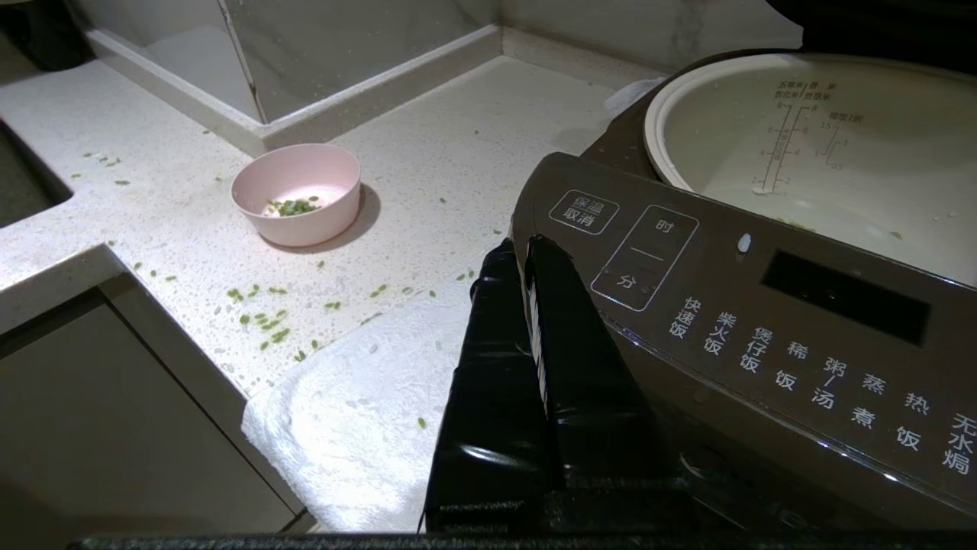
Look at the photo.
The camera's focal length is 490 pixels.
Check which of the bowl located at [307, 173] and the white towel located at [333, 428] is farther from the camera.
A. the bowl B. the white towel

A

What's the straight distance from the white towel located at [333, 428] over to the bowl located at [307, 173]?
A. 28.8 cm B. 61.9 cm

A

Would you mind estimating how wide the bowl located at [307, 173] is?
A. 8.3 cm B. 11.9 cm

B

